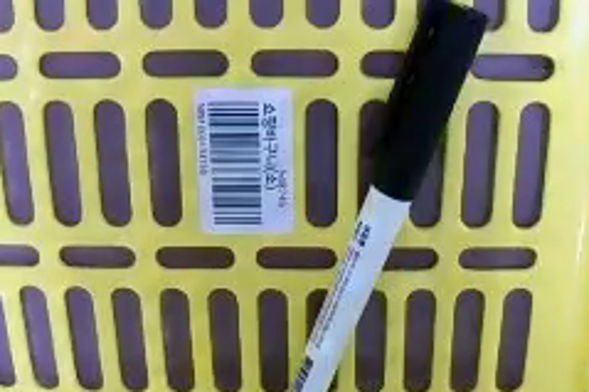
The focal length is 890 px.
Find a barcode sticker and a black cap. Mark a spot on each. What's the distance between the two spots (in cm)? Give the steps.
Barcode sticker: pixel (245, 124), depth ≈ 22.2 cm
Black cap: pixel (442, 50), depth ≈ 20.5 cm
Gap across the image ≈ 5.1 cm
Depth gap = 22.2 − 20.5 = 1.7 cm
Straight-line distance = √(gap across the image² + depth gap²) = √(5.1² + 1.7²) = 5.4 cm
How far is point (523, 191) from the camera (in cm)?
23.6
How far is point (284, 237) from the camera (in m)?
0.24
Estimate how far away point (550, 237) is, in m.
0.24
